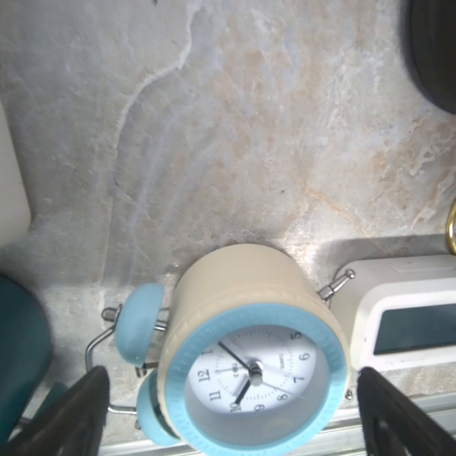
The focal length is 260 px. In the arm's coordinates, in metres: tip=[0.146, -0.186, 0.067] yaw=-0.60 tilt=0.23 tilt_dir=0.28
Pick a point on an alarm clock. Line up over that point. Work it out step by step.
Alarm clock: at (254, 356)
Spot straight below the gripper: (234, 351)
Error right in the image ≈ 0.009 m
Error up in the image ≈ -0.004 m
Image right, in the arm's axes = (cos(yaw), sin(yaw)) = (cos(-0.60), sin(-0.60)) = (0.825, -0.565)
Image up, in the arm's axes = (-sin(yaw), cos(yaw)) = (0.565, 0.825)
Move = error right · image right + error up · image up = 0.009 · (0.825, -0.565) + (-0.004) · (0.565, 0.825) = (0.005, -0.008) m
Target = tip + move = (0.146, -0.186) + (0.005, -0.008) = (0.151, -0.194) m
Distance to move = √(0.005² + (-0.008)²) = 0.009 m
Lined up before the move (within 0.02 m)? 0.009 < 0.02, so yes
